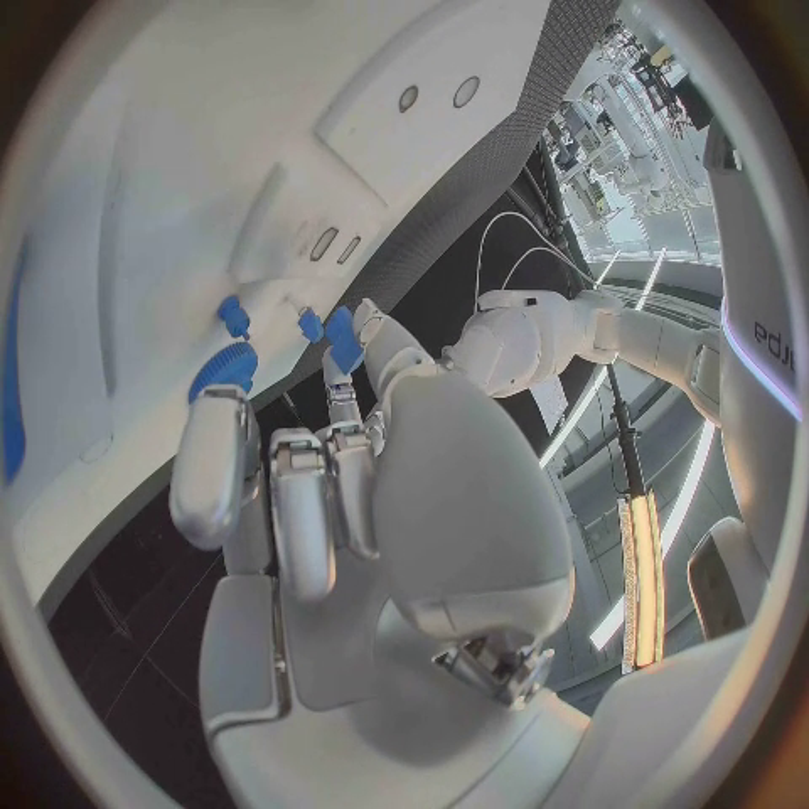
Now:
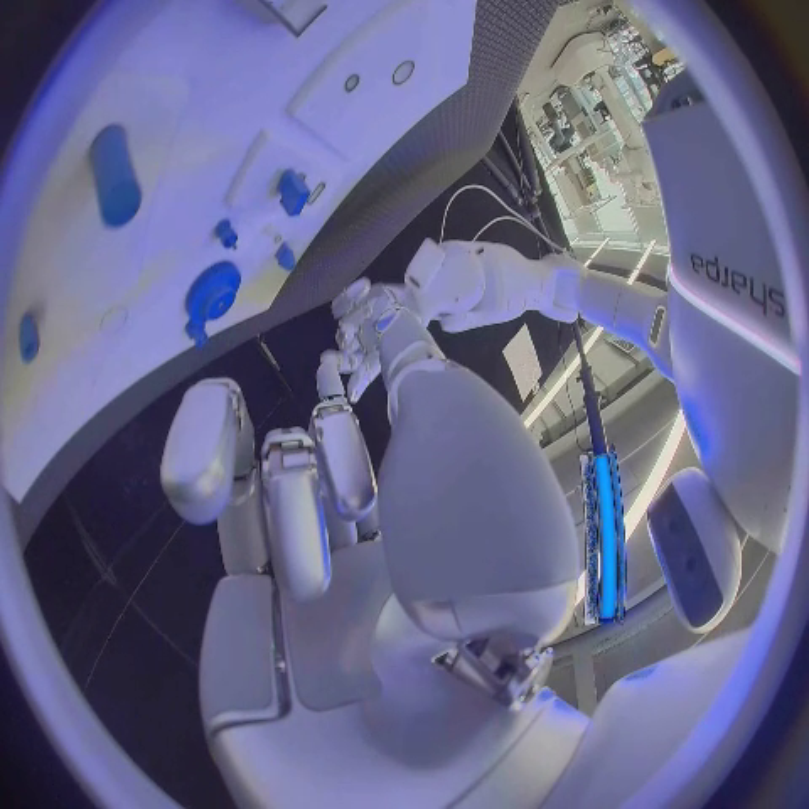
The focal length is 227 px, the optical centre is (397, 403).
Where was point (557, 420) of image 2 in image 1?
[579, 445]
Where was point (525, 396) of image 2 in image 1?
[551, 430]
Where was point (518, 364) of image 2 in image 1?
[545, 399]
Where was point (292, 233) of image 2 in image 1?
[317, 299]
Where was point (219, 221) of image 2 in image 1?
[223, 301]
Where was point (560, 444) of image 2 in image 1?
[583, 469]
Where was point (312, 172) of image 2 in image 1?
[346, 224]
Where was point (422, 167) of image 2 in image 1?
[455, 207]
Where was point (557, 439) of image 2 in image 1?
[580, 464]
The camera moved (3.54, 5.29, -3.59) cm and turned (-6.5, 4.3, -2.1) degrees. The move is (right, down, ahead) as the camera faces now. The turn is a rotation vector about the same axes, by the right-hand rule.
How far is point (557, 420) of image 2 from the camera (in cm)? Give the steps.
Match in image 1: (579, 445)
Lens distortion: too large to triangulate
Depth ≈ 292.6 cm
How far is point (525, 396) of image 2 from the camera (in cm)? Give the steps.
Match in image 1: (551, 430)
Lens distortion: too large to triangulate
Depth ≈ 119.5 cm
